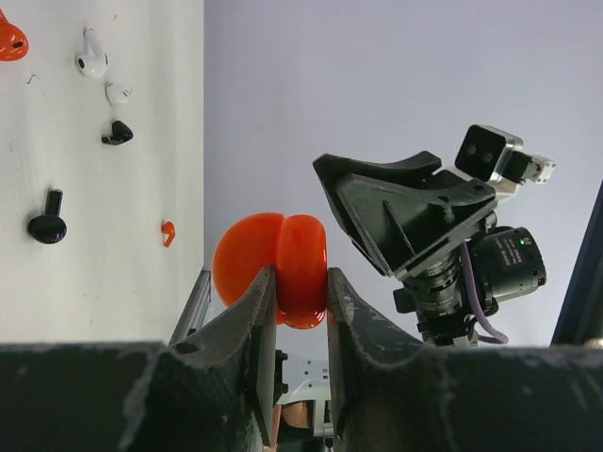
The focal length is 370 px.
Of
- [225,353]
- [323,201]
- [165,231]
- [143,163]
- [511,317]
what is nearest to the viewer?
[225,353]

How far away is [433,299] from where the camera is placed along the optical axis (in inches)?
13.14

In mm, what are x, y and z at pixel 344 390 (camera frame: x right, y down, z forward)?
(10, 43, 96)

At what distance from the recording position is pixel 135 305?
35.0 cm

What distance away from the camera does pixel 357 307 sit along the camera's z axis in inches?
3.91

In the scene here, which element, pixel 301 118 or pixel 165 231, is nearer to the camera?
pixel 165 231

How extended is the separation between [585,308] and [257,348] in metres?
2.547

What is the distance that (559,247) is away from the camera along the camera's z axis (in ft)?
2.839

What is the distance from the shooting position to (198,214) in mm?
677

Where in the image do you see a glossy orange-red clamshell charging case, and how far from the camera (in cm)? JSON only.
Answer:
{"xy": [283, 268], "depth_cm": 13.8}

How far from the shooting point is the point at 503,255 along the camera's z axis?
321mm

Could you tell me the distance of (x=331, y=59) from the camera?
0.712 meters

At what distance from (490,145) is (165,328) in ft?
1.392

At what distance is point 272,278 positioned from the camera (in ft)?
0.425

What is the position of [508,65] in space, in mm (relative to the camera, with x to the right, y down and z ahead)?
(406, -323, 735)

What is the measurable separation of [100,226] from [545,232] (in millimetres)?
914

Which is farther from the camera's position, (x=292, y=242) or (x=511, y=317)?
(x=511, y=317)

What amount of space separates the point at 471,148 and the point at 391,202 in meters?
0.119
